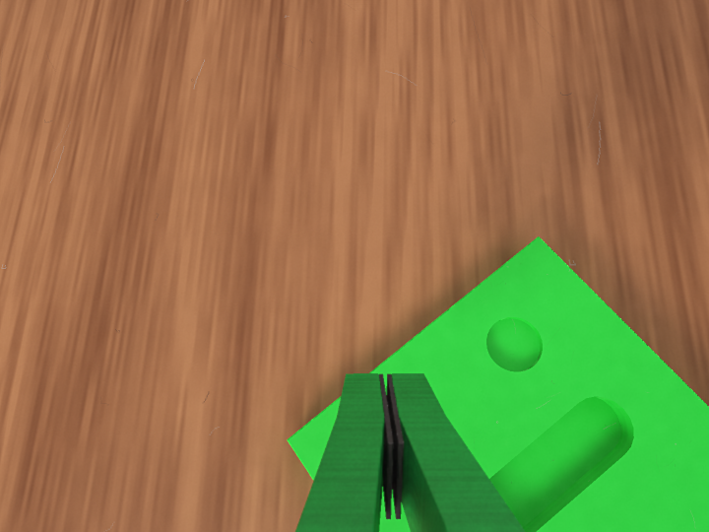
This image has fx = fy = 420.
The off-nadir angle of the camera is 16°.
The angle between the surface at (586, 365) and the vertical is 90°.
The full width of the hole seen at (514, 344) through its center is 0.8 in.
